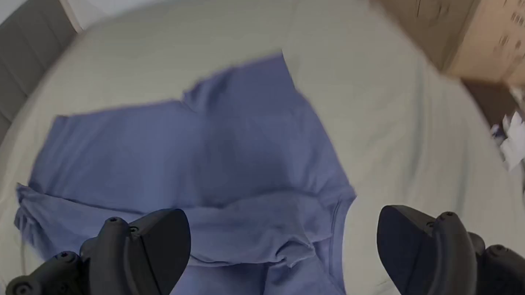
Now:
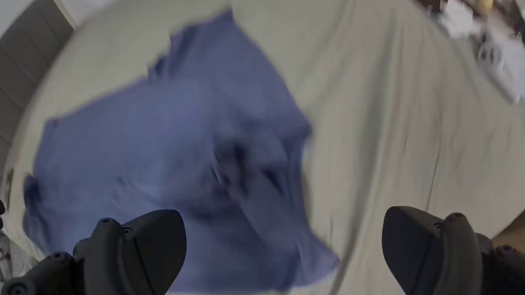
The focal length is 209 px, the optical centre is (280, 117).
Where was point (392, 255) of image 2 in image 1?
on the gripper
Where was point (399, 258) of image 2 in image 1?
on the gripper
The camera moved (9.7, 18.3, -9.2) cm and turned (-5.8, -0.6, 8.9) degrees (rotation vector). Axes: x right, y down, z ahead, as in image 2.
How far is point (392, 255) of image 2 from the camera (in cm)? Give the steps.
In image 1: it moves with the camera, so can't triangulate
Estimated depth ≈ 7.3 cm
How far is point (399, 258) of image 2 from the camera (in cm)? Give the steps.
In image 1: it moves with the camera, so can't triangulate
Estimated depth ≈ 6.7 cm
